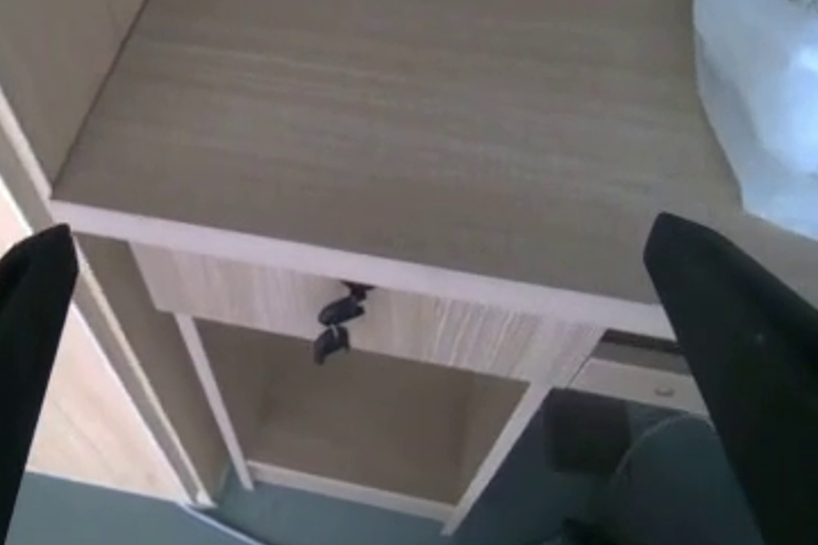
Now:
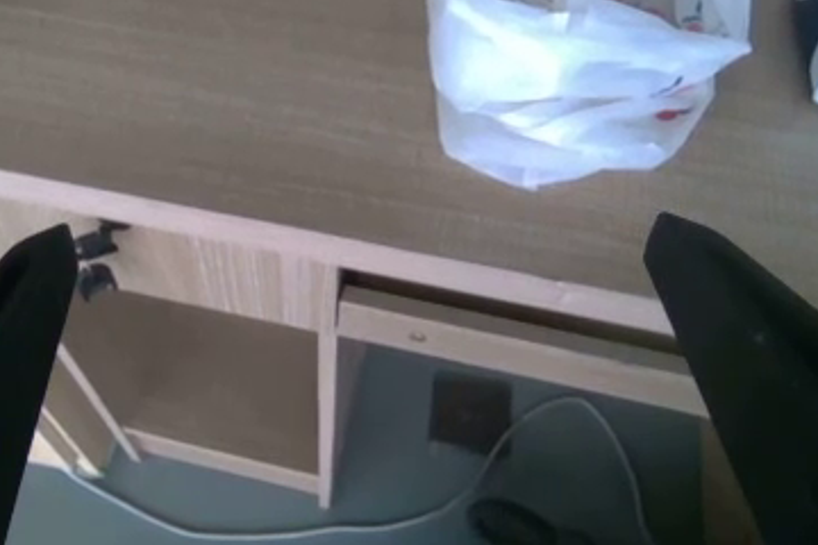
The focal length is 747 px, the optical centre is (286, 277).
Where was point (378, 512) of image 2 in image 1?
[501, 538]
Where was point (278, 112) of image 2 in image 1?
[545, 164]
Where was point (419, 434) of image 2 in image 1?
[541, 462]
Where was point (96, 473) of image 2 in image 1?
[210, 504]
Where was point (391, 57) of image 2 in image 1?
[651, 99]
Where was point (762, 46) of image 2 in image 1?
out of view
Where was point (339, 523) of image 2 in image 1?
out of view
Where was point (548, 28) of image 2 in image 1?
out of view
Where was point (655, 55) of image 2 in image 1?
out of view
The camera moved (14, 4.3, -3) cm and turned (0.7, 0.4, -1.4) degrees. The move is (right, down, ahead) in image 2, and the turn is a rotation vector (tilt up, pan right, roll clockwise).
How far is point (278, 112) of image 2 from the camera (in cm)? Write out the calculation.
Same point in image 1: (545, 164)
Lens distortion: small
With the camera's turn undone = (545, 164) rotated by (-0.7, -0.4, 1.4) degrees = (541, 180)
Disparity in x = 541 - 278 = 263 px
Pixels from centre = 541 - 286 = 255 px
Depth = (focal length × move right - pixels from centre × move ahead) / disparity = (747 × 14 - 255 × (-3)) / 263 = (10458 - (-765)) / 263 = 11223 / 263 = 42.7 cm
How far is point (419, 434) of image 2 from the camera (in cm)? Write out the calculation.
Same point in image 1: (541, 462)
Lens distortion: small
With the camera's turn undone = (541, 462) rotated by (-0.7, -0.4, 1.4) degrees = (531, 477)
Disparity in x = 531 - 419 = 112 px
Pixels from centre = 531 - 286 = 245 px
Depth = (focal length × move right - pixels from centre × move ahead) / disparity = (747 × 14 - 245 × (-3)) / 112 = (10458 - (-735)) / 112 = 11193 / 112 = 99.9 cm
